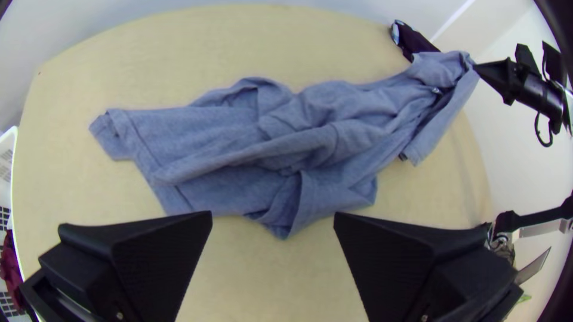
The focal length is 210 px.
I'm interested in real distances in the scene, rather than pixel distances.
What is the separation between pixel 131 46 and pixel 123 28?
0.078 meters

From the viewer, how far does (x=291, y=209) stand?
0.209 meters

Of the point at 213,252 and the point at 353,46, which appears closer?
the point at 213,252

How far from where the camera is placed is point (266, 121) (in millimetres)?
212

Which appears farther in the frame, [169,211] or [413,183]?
[413,183]

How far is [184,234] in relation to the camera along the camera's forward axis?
78mm

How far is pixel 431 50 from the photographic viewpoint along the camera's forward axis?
0.408m

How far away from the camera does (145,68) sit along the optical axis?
241 millimetres

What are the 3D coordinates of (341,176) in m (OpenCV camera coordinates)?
(0.082, 0.013, 0.232)

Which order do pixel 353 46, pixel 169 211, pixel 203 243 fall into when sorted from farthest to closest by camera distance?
pixel 353 46
pixel 169 211
pixel 203 243

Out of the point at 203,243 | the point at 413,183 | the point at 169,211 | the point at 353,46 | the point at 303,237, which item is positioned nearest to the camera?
the point at 203,243

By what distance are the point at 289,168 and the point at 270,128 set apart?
0.046 meters

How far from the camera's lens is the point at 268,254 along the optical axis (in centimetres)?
21.3

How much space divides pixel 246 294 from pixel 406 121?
0.296 metres

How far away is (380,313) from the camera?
0.189 ft

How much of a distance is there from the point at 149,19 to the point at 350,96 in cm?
38.9

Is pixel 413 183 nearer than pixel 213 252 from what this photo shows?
No

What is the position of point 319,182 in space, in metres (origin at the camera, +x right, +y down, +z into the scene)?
(0.051, 0.019, 0.215)

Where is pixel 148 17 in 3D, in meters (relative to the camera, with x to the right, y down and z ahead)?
(-0.243, -0.291, 0.272)

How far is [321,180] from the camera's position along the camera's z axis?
0.218 m

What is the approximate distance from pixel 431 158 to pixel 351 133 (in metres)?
0.277

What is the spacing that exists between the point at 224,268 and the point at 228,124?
16.2 centimetres

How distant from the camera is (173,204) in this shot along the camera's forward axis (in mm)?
197
